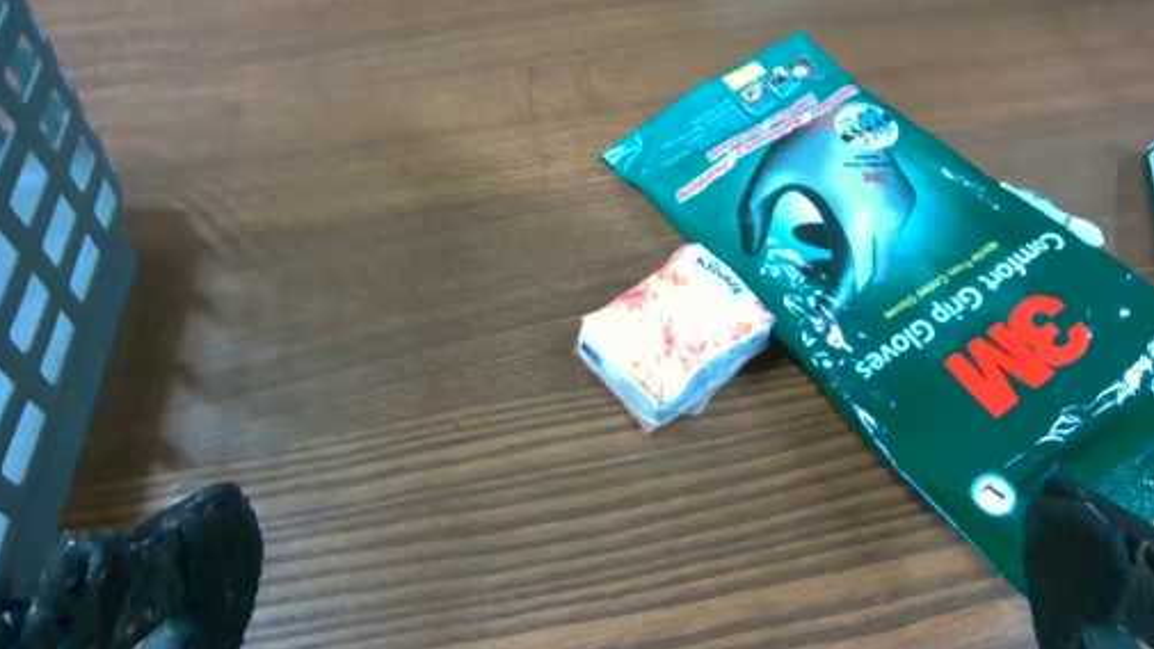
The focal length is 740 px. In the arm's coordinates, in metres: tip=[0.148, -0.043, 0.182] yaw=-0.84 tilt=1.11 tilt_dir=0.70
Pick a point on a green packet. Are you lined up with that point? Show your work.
Green packet: pixel (999, 353)
Spot straight below the gripper: below the image
Error right in the image ≈ 0.153 m
Error up in the image ≈ 0.120 m
Image right, in the arm's axes = (cos(yaw), sin(yaw)) = (cos(-0.84), sin(-0.84)) = (0.667, -0.745)
Image up, in the arm's axes = (-sin(yaw), cos(yaw)) = (0.745, 0.667)
Move = error right × image right + error up × image up = 0.153 × (0.667, -0.745) + 0.120 × (0.745, 0.667) = (0.191, -0.034) m
Goal = tip + move = (0.148, -0.043) + (0.191, -0.034) = (0.339, -0.077) m
Distance to move = √(0.191² + (-0.034)²) = 0.194 m
Lined up (within 0.02 m)? 0.194 ≥ 0.02, so no
